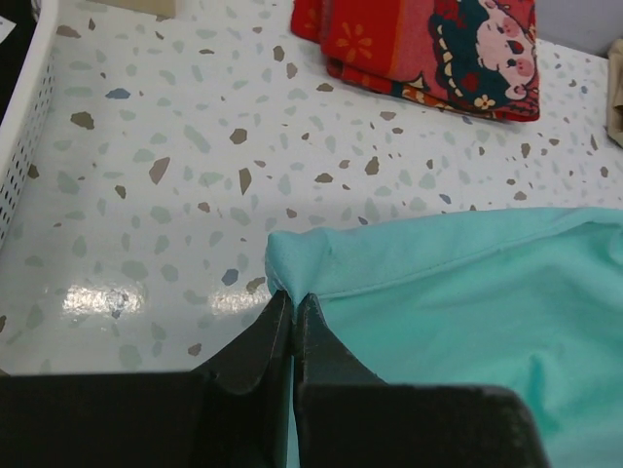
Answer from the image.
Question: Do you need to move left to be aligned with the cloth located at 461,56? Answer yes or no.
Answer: No.

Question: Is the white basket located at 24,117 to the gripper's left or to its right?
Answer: Left.

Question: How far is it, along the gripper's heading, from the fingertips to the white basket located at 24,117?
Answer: 12.3 centimeters.

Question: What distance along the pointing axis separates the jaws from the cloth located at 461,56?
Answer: 36.0 centimeters.

